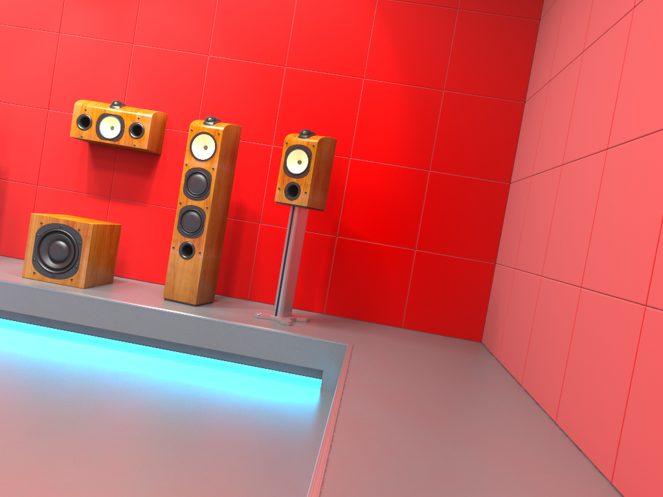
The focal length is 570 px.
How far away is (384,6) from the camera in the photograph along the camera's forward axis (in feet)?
11.7

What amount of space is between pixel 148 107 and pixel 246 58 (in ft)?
2.31

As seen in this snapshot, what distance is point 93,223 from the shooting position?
3.13m

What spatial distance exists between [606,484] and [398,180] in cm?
230

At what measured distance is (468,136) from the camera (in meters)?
3.54

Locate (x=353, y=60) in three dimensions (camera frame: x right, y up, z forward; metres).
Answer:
(0.14, 1.17, 3.58)

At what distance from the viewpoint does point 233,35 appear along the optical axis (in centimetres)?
364

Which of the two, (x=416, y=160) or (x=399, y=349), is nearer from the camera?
(x=399, y=349)

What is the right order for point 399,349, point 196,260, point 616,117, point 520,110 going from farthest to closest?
point 520,110, point 196,260, point 399,349, point 616,117

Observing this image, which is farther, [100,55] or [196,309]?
[100,55]

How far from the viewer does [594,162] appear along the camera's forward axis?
2.13 m

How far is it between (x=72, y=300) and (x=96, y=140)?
107 cm

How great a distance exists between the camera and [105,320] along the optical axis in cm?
294

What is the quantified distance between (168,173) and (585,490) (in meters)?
3.00

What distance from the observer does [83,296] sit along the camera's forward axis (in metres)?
2.95

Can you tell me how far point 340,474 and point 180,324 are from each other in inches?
68.9

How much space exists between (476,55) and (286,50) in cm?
118

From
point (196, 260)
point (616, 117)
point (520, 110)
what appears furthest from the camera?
point (520, 110)

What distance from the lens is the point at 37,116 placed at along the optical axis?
12.3 feet

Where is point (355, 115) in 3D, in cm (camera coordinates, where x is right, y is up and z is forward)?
(15, 83, 359)

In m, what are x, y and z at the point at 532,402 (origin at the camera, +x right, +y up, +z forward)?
(0.81, -0.62, 2.33)

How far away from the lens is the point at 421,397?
83.8 inches
